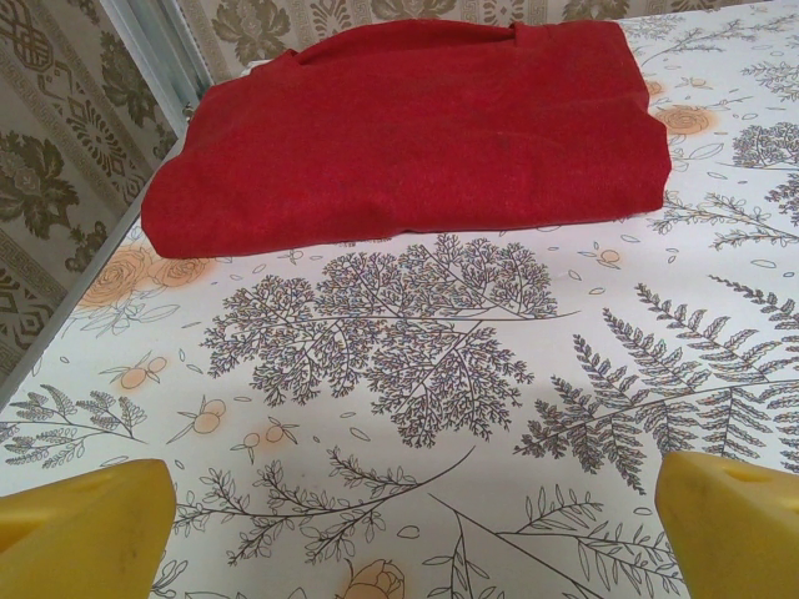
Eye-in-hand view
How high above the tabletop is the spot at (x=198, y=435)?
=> 0.0 in.
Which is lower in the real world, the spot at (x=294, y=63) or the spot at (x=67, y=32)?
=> The spot at (x=294, y=63).
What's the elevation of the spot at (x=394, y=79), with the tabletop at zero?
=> 1.5 in.
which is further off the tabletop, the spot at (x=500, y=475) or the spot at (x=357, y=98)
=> The spot at (x=357, y=98).
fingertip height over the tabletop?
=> 2.7 in.
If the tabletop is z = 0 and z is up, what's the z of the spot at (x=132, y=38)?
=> 1.5 in.
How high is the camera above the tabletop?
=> 6.4 in.
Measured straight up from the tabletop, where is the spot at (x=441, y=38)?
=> 1.5 in.
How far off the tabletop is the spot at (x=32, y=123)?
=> 1.5 in.
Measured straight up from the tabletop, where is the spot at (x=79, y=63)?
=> 1.8 in.
